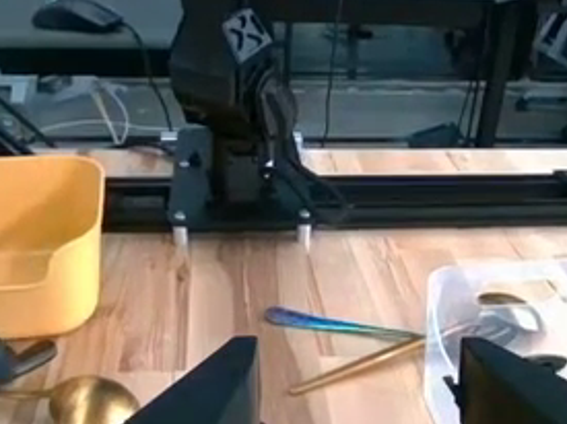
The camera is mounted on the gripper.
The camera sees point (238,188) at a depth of 23.2 in.
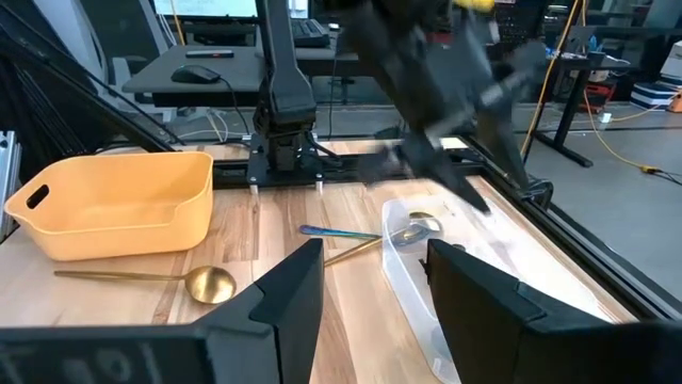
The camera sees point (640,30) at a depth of 161.2 in.
